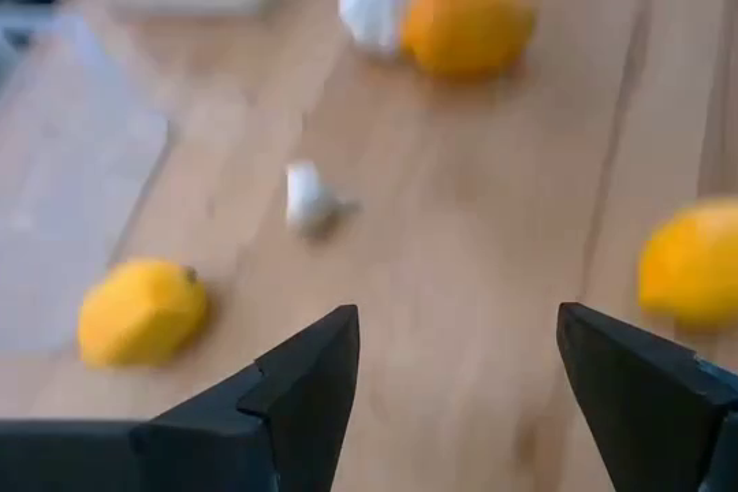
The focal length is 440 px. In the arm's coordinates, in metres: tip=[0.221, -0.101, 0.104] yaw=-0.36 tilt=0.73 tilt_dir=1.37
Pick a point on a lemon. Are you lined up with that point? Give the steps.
Lemon: at (726, 254)
Going straight down, the gripper lands at: (471, 374)
Gap right in the picture ≈ 0.103 m
Gap up in the picture ≈ 0.038 m
Picture right, in the arm's axes = (cos(yaw), sin(yaw)) = (cos(-0.36), sin(-0.36)) = (0.936, -0.352)
Picture up, in the arm's axes = (-sin(yaw), cos(yaw)) = (0.352, 0.936)
Move = gap right · picture right + gap up · picture up = 0.103 · (0.936, -0.352) + 0.038 · (0.352, 0.936) = (0.110, -0.001) m
Target = tip + move = (0.221, -0.101) + (0.110, -0.001) = (0.331, -0.102) m
Length of the move = √(0.110² + (-0.001)²) = 0.110 m
Lined up (within 0.02 m)? 0.110 ≥ 0.02, so no
